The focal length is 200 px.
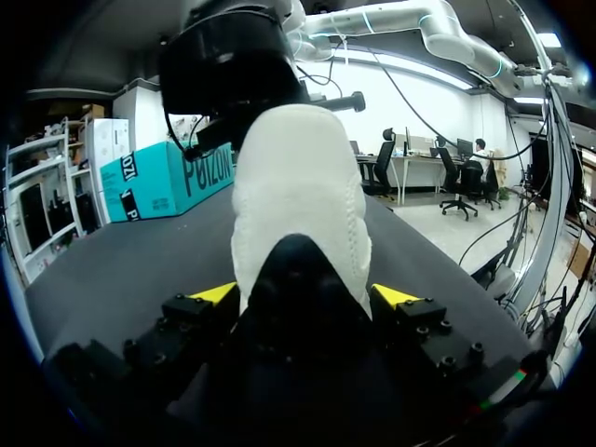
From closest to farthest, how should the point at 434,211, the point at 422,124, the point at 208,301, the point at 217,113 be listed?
1. the point at 208,301
2. the point at 217,113
3. the point at 434,211
4. the point at 422,124

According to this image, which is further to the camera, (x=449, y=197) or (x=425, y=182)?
(x=425, y=182)

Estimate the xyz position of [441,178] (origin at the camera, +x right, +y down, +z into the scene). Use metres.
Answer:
(2.755, -0.808, 3.100)

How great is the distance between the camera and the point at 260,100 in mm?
108

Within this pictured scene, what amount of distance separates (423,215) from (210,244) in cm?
271.0

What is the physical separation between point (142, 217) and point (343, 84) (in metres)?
3.31

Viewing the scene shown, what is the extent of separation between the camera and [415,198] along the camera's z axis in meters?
2.99

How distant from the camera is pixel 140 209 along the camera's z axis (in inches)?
13.29

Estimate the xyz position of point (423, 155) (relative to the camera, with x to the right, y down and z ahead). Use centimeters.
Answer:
(211.1, -112.0, 282.4)

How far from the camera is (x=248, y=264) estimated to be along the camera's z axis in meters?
0.08

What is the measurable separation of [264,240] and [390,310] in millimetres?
65

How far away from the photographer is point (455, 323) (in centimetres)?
8.8

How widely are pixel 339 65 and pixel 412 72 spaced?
1364mm

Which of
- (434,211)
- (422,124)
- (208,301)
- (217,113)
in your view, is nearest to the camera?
(208,301)

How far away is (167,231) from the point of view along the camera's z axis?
275 millimetres

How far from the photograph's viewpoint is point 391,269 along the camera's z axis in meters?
0.16

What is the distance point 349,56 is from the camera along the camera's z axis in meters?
2.25

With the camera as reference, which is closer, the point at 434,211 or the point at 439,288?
the point at 439,288

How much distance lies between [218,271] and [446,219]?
9.130 feet

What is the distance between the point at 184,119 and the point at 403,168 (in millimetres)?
3912

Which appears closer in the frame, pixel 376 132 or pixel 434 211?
pixel 434 211

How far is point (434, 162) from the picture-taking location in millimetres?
2645

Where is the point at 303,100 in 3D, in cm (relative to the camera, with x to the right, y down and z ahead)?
(0.1, -8.3, 11.9)
